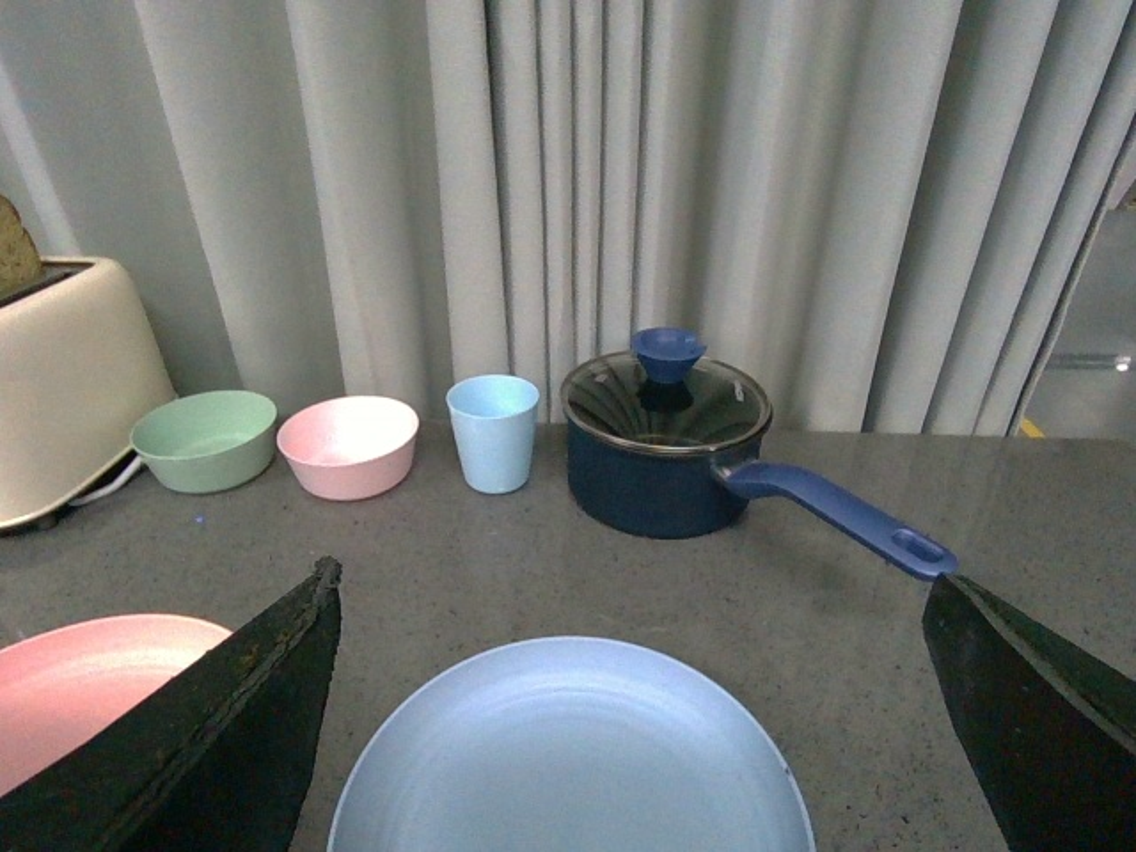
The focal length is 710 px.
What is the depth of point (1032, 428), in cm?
72.0
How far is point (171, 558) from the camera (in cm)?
53.5
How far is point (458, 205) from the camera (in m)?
0.601
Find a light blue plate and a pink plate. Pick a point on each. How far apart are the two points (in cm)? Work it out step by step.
Light blue plate: pixel (572, 755), depth ~ 38.2 cm
Pink plate: pixel (89, 682), depth ~ 41.1 cm
Offset in the image plane ~ 28.5 cm
Depth offset = 41.1 - 38.2 = 2.9 cm
Distance = sqrt(offset in the image plane**2 + depth offset**2) = sqrt(28.5**2 + 2.9**2) = 28.6 cm
